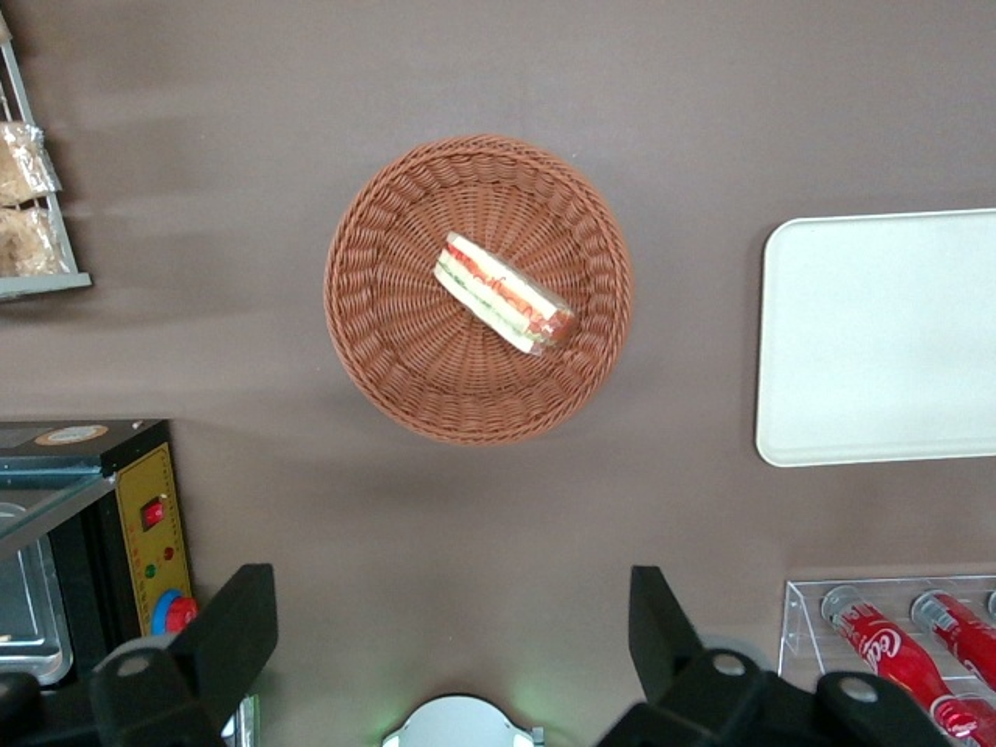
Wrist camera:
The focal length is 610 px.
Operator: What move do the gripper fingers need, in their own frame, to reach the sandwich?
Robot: Right 1.7 cm, up 6.7 cm and forward 37.8 cm.
